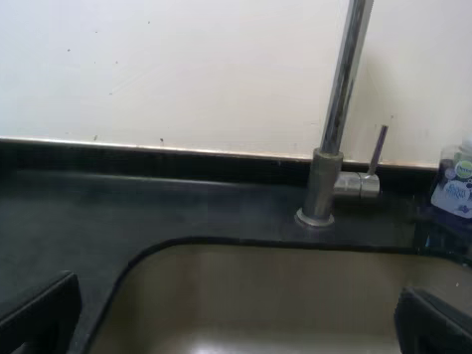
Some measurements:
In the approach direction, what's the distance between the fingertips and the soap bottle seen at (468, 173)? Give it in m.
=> 0.315
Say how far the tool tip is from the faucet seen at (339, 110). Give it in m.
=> 0.311
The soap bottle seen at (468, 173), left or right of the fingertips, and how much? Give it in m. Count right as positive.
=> +0.296
